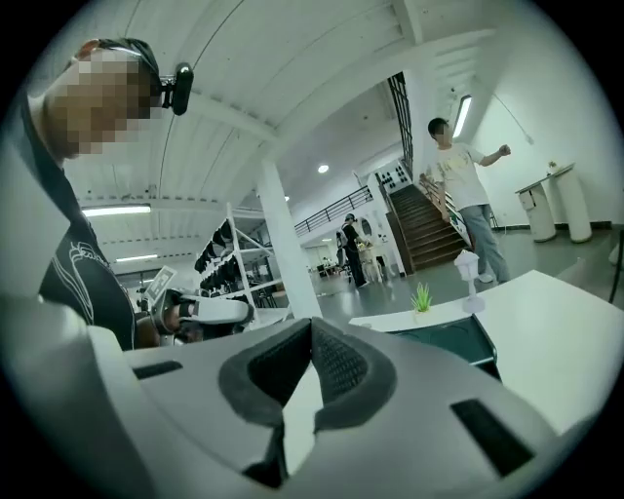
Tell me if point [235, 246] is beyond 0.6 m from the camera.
Yep.
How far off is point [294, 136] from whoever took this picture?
1.56 m.
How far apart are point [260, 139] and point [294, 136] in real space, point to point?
0.53 m.
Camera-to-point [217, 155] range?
1.66 m.
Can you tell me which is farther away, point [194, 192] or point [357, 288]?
Point [357, 288].
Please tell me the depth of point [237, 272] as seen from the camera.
1.43 m.
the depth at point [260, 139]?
1.70 m.
